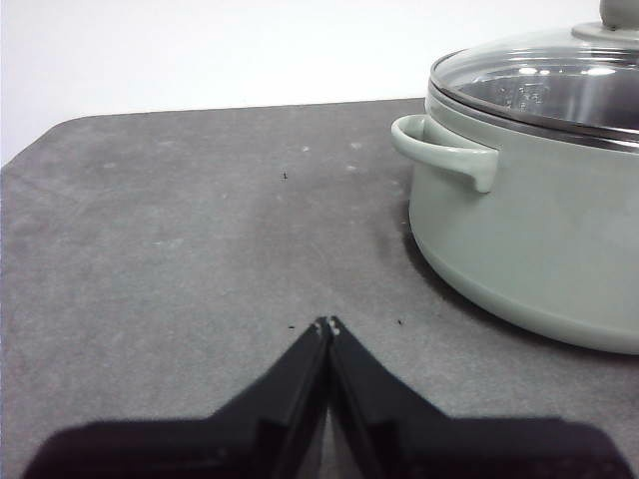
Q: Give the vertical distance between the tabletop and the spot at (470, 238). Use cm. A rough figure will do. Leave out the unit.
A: 6
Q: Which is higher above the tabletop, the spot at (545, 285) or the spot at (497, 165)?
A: spot at (497, 165)
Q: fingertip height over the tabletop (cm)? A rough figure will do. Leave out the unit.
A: 12
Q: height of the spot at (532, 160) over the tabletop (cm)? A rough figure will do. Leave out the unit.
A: 12
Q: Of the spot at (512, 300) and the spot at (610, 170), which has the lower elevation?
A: spot at (512, 300)
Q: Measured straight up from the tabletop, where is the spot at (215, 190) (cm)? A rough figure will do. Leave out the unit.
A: 0
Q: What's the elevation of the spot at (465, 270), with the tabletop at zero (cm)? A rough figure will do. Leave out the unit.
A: 4
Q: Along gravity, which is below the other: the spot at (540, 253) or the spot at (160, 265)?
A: spot at (160, 265)
